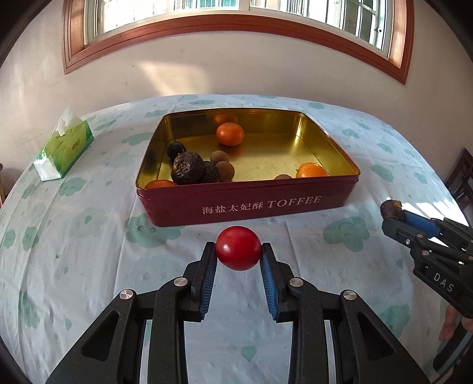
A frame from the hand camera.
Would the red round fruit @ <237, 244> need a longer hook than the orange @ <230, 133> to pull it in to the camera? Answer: no
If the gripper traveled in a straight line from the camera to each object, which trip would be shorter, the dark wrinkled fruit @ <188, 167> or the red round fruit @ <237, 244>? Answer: the red round fruit
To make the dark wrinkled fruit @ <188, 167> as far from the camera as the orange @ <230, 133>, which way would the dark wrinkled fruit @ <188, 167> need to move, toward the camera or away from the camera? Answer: away from the camera
